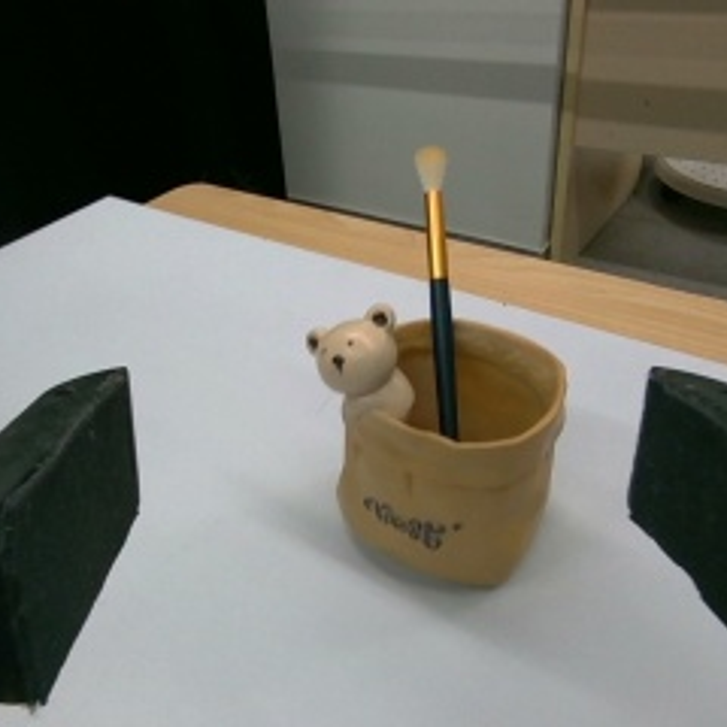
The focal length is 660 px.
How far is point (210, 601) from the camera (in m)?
0.257
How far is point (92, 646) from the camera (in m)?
0.247
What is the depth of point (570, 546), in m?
0.258
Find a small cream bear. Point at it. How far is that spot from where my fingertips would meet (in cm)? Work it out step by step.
Where the fingertips would meet: pixel (377, 401), depth ≈ 11.2 cm
Small cream bear: pixel (355, 349), depth ≈ 21.1 cm
Ahead = object depth - fingertip depth = 21.1 - 11.2 = 9.9 cm
Right of the fingertips ≈ 0.1 cm
Down from the fingertips ≈ -1.1 cm
Total distance = √(ahead² + right² + down²) = √(9.9² + 0.1² + (-1.1)²) = 10.0 cm
